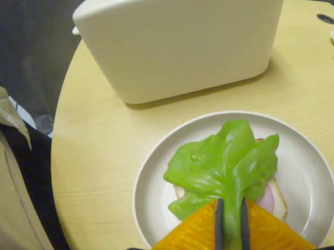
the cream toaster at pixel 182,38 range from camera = 17 centimeters
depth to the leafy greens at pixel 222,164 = 14 centimeters
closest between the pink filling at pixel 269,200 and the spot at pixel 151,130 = the pink filling at pixel 269,200
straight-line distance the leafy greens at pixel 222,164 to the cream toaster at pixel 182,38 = 14 centimeters
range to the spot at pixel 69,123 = 30 centimeters
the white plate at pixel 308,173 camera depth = 16 centimeters
